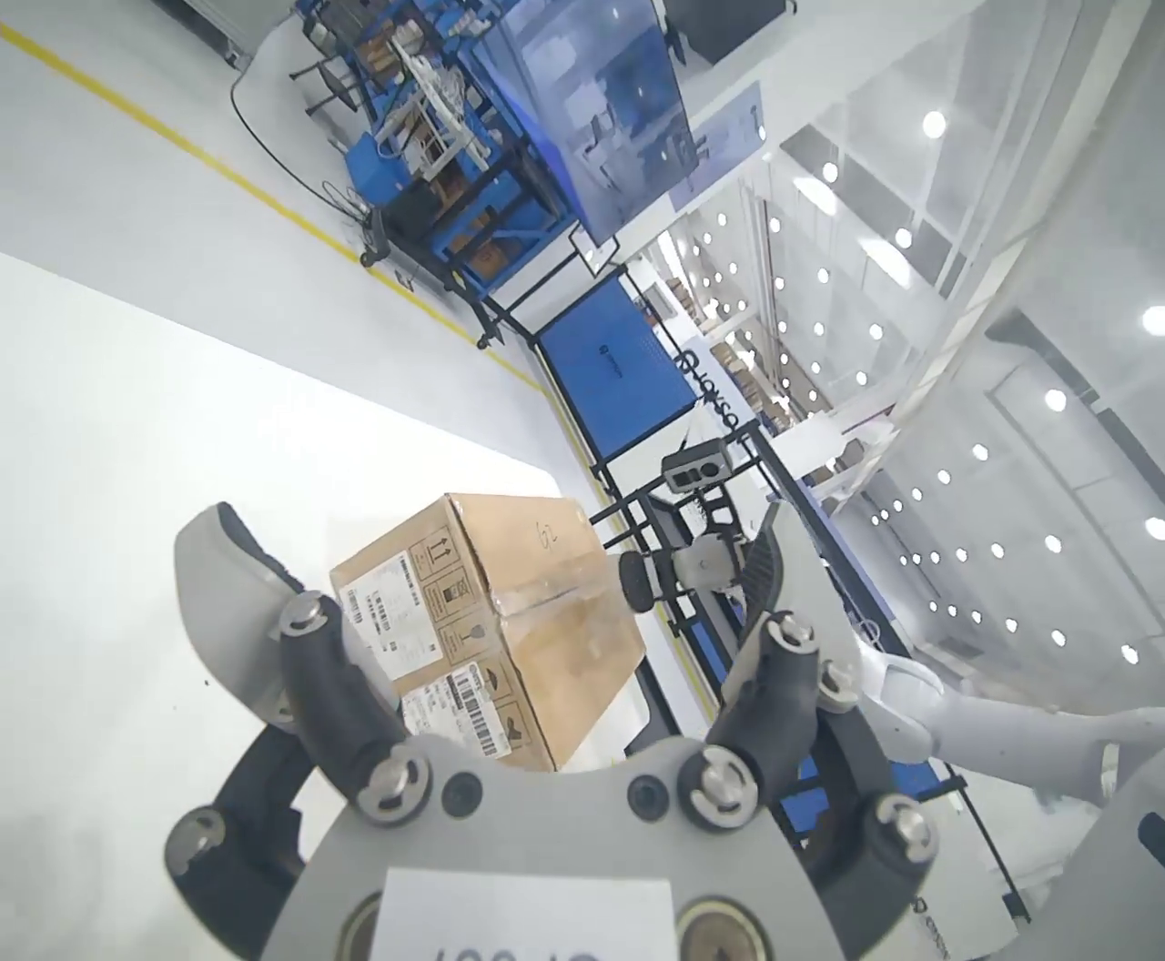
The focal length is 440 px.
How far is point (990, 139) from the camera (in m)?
3.013
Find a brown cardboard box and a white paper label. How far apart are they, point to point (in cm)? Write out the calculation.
Brown cardboard box: pixel (491, 609), depth ≈ 34.5 cm
White paper label: pixel (382, 601), depth ≈ 37.7 cm
Offset across the image ≈ 10.0 cm
Depth offset = 37.7 - 34.5 = 3.2 cm
Total distance = √(offset across the image² + depth offset²) = √(10.0² + 3.2²) = 10.5 cm
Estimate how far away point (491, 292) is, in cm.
367.5
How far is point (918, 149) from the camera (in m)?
3.494
